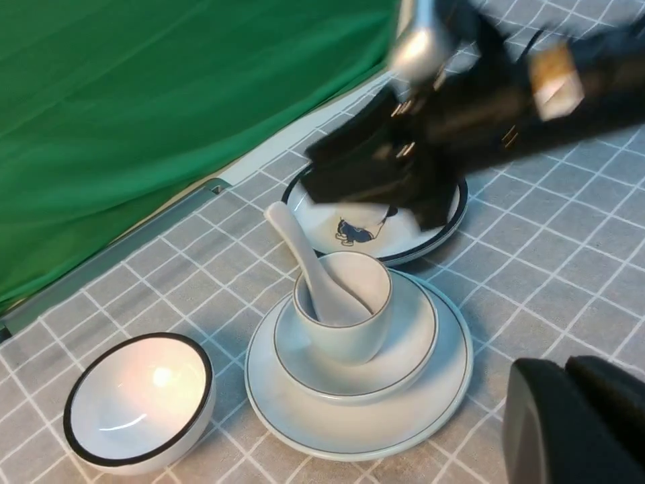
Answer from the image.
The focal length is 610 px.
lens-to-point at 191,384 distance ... 46.3 cm
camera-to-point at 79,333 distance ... 57.1 cm
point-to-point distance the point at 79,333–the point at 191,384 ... 16.9 cm
